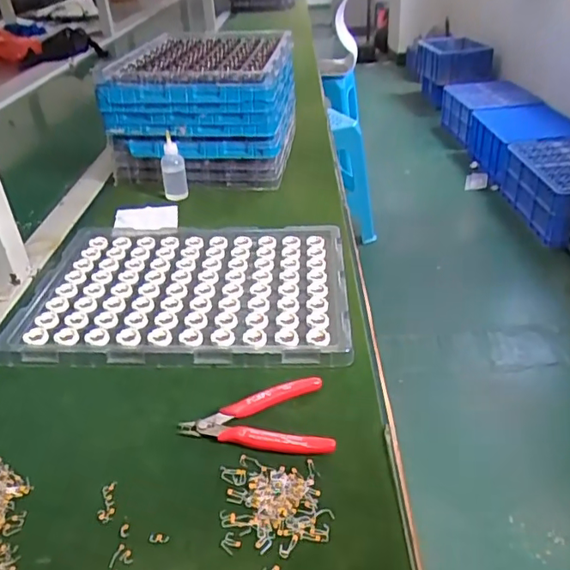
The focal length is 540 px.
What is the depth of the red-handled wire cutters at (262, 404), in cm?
45.0
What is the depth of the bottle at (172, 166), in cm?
83.5
